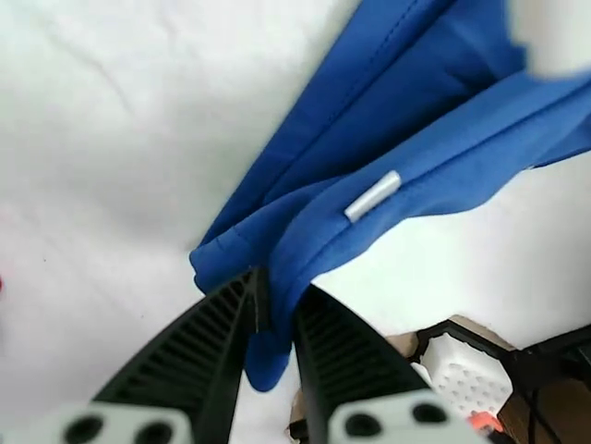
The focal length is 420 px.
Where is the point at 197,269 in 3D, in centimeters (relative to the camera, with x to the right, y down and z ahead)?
(-3.9, 1.9, 16.8)

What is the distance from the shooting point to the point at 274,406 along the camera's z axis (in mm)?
246

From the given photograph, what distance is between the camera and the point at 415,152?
121 mm

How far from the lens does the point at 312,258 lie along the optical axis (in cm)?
12.2

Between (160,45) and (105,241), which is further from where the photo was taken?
(105,241)

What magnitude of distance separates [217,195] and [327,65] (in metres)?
0.064

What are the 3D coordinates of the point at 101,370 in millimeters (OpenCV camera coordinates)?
(-99, 76, 214)

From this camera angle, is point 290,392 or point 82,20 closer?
point 82,20

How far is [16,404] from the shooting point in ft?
0.730

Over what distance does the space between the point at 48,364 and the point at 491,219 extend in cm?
22.2

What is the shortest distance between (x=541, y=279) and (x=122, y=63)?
207 mm

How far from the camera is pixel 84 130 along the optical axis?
14.5 centimetres

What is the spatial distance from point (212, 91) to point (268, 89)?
0.019 metres

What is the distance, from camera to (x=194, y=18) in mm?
129

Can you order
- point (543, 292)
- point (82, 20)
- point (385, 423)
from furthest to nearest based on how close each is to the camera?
point (543, 292) > point (82, 20) > point (385, 423)

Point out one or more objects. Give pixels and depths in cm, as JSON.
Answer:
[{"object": "small white tag", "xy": [373, 196], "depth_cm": 11.8}]

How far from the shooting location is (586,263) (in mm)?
203

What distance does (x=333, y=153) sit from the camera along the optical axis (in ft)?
0.485
